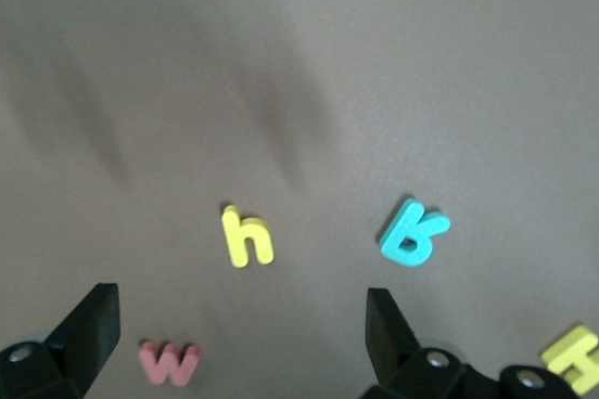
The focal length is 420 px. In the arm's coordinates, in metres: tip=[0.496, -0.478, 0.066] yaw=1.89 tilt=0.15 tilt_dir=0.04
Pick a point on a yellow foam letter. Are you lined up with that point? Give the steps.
Yellow foam letter: at (239, 230)
Spot straight below the gripper: (256, 236)
Gap right in the picture ≈ -0.009 m
Gap up in the picture ≈ 0.003 m
Picture right, in the arm's axes = (cos(yaw), sin(yaw)) = (cos(1.89), sin(1.89)) = (-0.314, 0.949)
Picture up, in the arm's axes = (-sin(yaw), cos(yaw)) = (-0.949, -0.314)
Move = gap right * picture right + gap up * picture up = -0.009 * (-0.314, 0.949) + 0.003 * (-0.949, -0.314) = (0.000, -0.009) m
Goal = tip + move = (0.496, -0.478) + (0.000, -0.009) = (0.496, -0.487) m
Distance to move = sqrt(0.000^2 + (-0.009)^2) = 0.009 m
Lined up (within 0.02 m)? 0.009 < 0.02, so yes
